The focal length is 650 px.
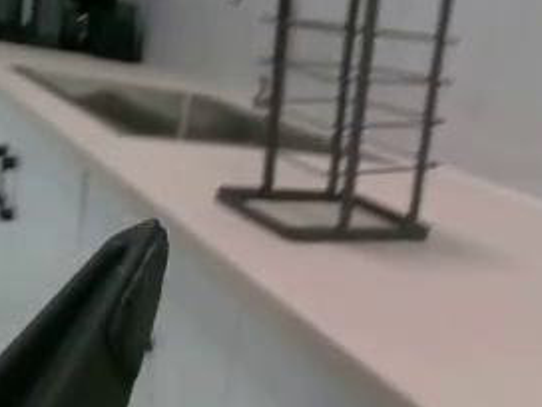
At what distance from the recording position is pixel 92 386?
0.092 m

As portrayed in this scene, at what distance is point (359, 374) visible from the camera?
28.7cm

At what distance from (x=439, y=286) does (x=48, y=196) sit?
54.1cm

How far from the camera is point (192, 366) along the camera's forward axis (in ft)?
1.564

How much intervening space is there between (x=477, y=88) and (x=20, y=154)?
2.199 ft

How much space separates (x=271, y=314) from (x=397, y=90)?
0.885 metres

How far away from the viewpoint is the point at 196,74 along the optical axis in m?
1.805

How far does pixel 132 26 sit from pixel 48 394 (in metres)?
2.084

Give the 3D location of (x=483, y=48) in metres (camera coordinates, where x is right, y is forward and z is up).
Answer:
(0.332, 1.001, 0.242)

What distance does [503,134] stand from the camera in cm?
96.5

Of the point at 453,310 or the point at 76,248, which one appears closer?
the point at 453,310

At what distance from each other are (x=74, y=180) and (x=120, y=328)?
0.636m

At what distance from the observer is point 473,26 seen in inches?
40.05

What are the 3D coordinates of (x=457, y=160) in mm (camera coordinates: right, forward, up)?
(304, 1039, 70)

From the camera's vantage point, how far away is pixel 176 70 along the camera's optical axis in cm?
190.9

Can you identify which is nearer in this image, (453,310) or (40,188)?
(453,310)

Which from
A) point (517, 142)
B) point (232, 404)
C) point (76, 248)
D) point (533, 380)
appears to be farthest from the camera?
point (517, 142)

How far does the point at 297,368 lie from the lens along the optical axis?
359mm

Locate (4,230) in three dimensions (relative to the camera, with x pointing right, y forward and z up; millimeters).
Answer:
(-387, 1021, -44)

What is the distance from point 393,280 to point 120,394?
12.47 inches

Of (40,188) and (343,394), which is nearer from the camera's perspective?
(343,394)

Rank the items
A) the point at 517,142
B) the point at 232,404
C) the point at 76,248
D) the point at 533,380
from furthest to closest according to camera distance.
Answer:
the point at 517,142
the point at 76,248
the point at 232,404
the point at 533,380

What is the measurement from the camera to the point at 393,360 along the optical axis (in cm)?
29.3
